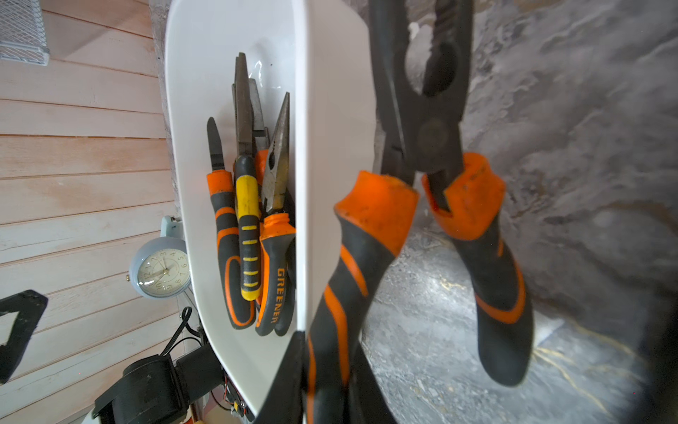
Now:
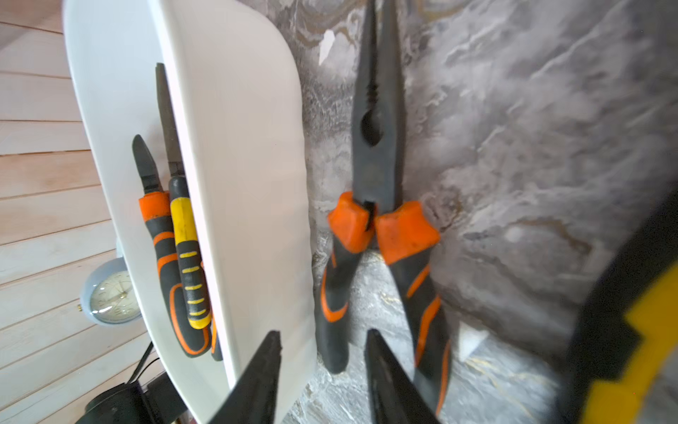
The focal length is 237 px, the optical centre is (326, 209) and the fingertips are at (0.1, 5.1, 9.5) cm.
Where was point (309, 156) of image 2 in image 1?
[377, 142]
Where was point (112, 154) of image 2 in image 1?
[187, 134]
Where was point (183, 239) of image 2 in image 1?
[245, 212]
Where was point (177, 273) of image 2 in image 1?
[235, 245]
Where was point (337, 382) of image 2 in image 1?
[378, 370]
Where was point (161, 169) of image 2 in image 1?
[226, 151]
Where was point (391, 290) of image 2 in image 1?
[452, 275]
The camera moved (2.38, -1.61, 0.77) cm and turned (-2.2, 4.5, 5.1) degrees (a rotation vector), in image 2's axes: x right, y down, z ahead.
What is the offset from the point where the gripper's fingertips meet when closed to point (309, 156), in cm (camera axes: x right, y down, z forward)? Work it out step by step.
In image 1: (377, 142)
Lens distortion: small
Corrected for the turn = (377, 142) rotated by (2.2, -4.5, -5.1) degrees = (352, 130)
Parallax in x = 352 − 309 = 43 px
Pixels from centre = 352 − 326 = 26 px
Depth = (focal length × move right − pixels from centre × move ahead) / parallax = (237 × 2.38 − 26 × 0.77) / 43 = (564.06 − 20.02) / 43 = 544.04 / 43 = 12.7 cm
Right of the camera ≈ -0.9 cm
Down from the camera ≈ -2.6 cm
From the fingertips = (right, down, depth) − fingertips = (-0.9, -2.6, 12.7) − (0.1, 5.1, 9.5) = (-1.0, -7.7, 3.2) cm
Between the fingers? no
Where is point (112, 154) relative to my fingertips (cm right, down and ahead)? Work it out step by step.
In image 1: (187, 134)
Lens distortion: small
Corrected for the turn = (187, 134) rotated by (2.2, -4.5, -5.1) degrees = (152, 134)
Parallax in x = 152 − 112 = 40 px
Pixels from centre = 152 − 326 = -174 px
Depth = (focal length × move right − pixels from centre × move ahead) / parallax = (237 × 2.38 − (-174) × 0.77) / 40 = (564.06 − (-133.98)) / 40 = 698.04 / 40 = 17.5 cm
Right of the camera ≈ -15.8 cm
Down from the camera ≈ -3.7 cm
From the fingertips = (right, down, depth) − fingertips = (-15.8, -3.7, 17.5) − (0.1, 5.1, 9.5) = (-15.9, -8.8, 8.0) cm
Between the fingers? no
